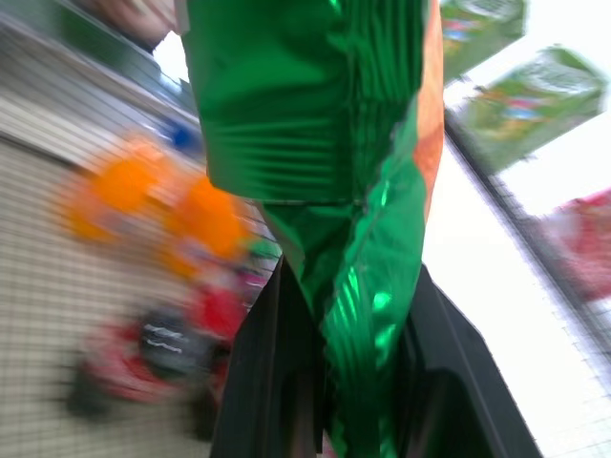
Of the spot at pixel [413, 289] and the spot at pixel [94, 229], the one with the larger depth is the spot at pixel [94, 229].
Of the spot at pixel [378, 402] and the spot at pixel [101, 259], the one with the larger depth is the spot at pixel [101, 259].
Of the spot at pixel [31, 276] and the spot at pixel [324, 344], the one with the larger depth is the spot at pixel [31, 276].
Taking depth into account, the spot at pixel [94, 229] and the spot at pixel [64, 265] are four centimetres apart.
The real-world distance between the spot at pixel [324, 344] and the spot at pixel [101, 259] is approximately thirty-eight centimetres.
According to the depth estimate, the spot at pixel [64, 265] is thirty-five centimetres from the camera.
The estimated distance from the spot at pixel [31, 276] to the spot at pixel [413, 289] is thirty-six centimetres.
